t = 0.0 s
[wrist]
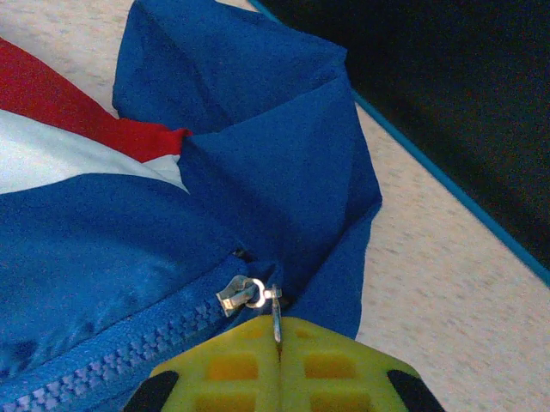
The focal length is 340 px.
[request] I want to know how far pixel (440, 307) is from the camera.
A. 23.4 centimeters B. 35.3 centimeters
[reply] A
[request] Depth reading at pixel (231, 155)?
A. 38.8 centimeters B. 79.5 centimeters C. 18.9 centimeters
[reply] C
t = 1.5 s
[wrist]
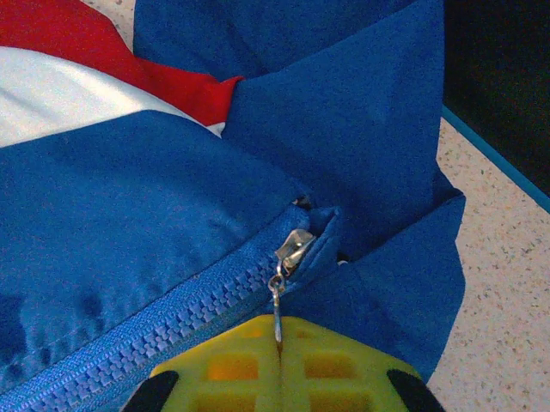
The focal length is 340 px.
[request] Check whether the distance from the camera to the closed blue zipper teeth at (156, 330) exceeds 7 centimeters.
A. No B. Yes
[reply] B
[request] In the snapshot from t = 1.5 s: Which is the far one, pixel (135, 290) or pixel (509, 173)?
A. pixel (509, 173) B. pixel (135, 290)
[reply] A
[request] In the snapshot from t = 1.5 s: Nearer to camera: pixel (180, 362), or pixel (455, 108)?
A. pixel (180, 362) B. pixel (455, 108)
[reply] A
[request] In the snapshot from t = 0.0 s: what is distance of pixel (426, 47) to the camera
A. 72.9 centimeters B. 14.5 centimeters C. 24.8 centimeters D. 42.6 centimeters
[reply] C
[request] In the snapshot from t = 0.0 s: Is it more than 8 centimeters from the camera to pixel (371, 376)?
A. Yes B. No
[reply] B
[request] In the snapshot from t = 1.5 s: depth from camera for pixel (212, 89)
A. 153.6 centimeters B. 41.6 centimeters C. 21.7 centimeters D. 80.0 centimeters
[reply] C
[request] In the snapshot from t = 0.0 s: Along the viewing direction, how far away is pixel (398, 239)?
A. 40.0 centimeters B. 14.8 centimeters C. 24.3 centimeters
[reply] C
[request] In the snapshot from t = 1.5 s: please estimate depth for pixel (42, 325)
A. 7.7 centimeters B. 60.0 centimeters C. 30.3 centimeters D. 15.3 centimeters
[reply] D
